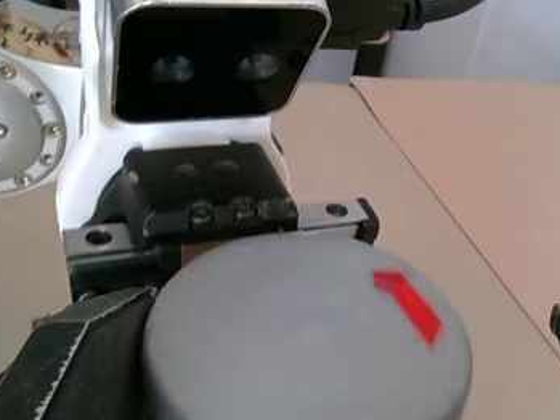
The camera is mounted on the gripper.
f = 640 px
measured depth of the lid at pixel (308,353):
9 centimetres
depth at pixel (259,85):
14 centimetres
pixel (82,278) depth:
13 centimetres
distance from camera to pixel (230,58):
13 centimetres
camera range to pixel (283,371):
9 centimetres
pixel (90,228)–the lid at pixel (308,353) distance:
7 centimetres
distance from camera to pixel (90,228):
14 centimetres
